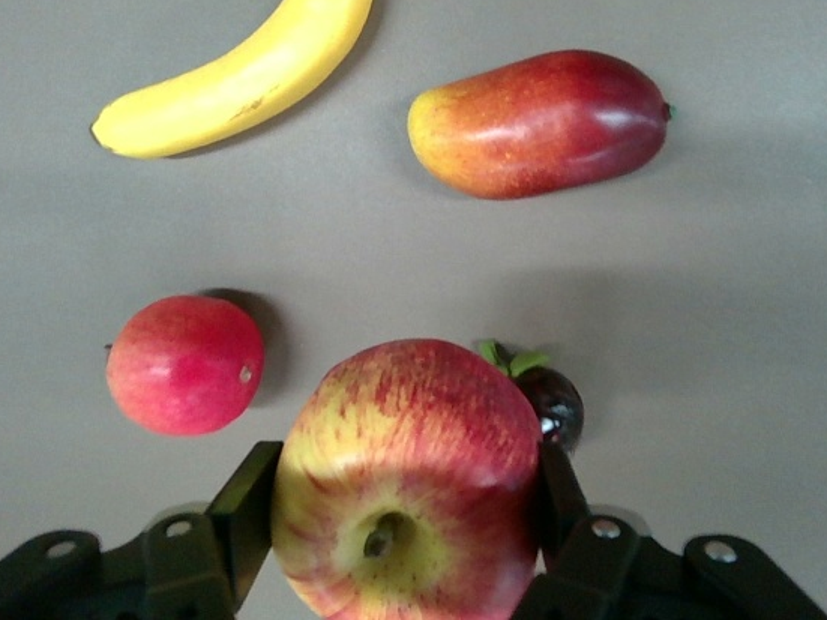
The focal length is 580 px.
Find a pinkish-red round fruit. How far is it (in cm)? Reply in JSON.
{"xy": [186, 365], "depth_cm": 29.0}
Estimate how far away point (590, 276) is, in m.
0.324
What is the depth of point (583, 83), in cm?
25.3
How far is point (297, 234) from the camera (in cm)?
33.9
